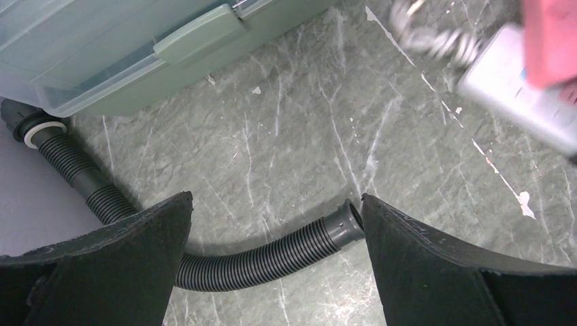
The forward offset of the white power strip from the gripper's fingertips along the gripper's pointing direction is 0.159 meters.
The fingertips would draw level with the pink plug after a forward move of 0.209 meters.
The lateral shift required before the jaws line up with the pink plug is 0.257 meters right.
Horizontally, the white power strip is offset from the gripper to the right.
